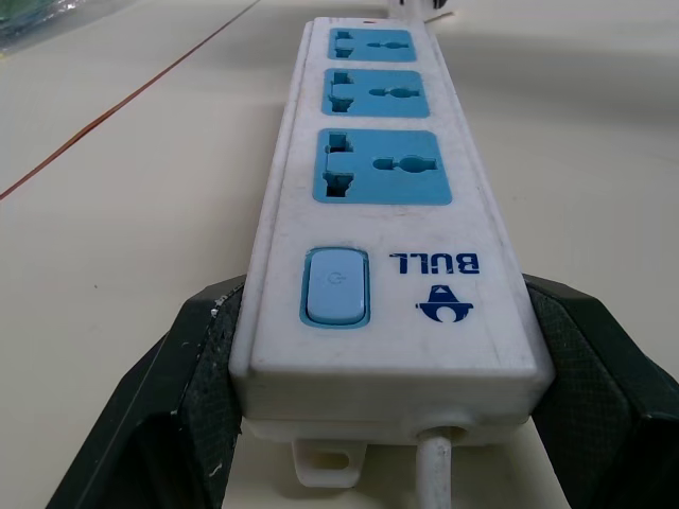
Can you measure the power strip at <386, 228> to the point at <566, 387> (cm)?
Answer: 4.6 cm
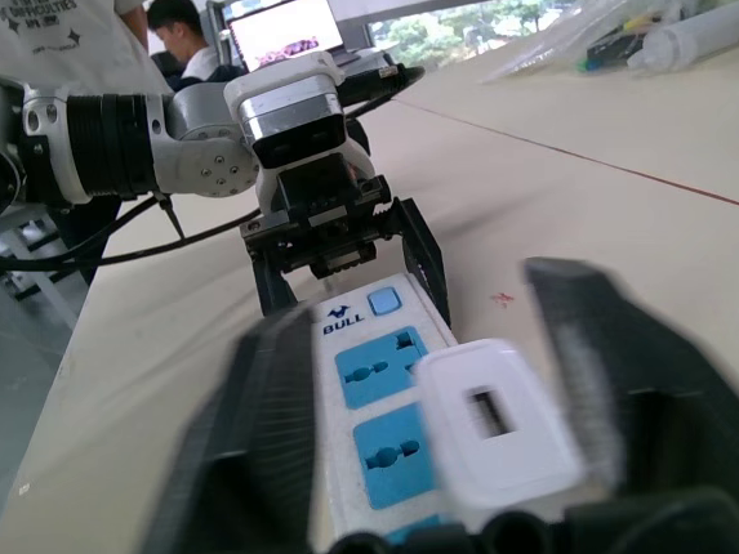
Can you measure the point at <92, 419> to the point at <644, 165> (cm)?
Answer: 36.7 cm
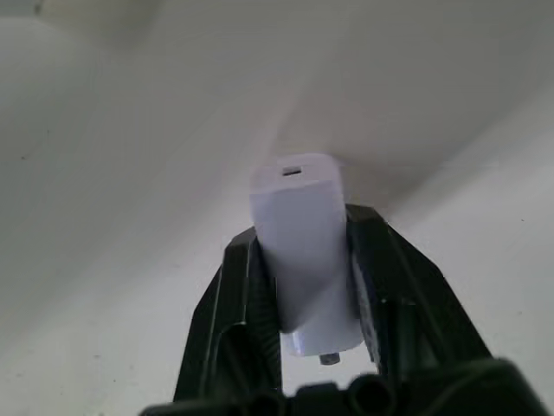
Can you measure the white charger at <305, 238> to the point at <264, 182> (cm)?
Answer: 1.6 cm
